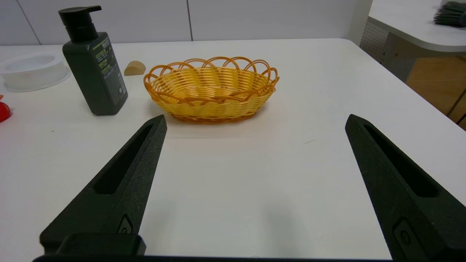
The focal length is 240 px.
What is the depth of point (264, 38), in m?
0.61
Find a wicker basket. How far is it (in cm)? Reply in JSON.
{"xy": [211, 89], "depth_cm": 35.6}
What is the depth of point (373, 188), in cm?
9.1
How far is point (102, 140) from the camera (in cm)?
30.1
